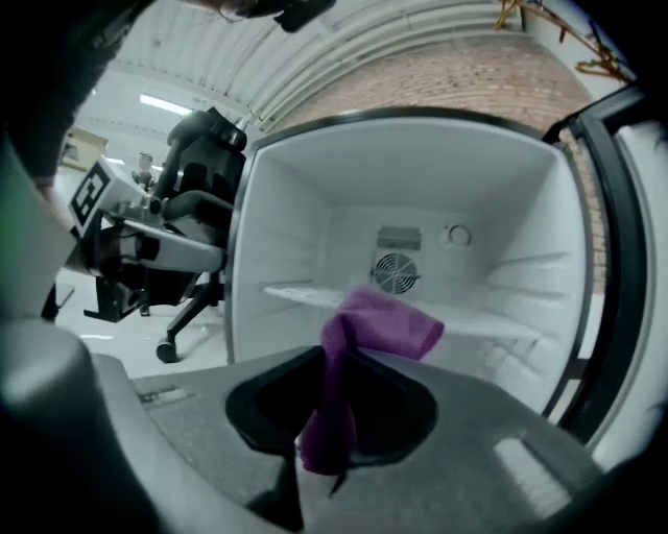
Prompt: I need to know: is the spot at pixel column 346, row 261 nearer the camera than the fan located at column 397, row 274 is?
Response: No

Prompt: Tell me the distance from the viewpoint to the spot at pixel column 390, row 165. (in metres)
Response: 0.183 m

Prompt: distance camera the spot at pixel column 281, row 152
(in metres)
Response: 0.183 m

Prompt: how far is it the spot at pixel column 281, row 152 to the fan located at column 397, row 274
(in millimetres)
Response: 283 mm

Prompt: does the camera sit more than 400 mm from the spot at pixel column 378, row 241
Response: No

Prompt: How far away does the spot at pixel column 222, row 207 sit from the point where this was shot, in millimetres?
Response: 348 mm

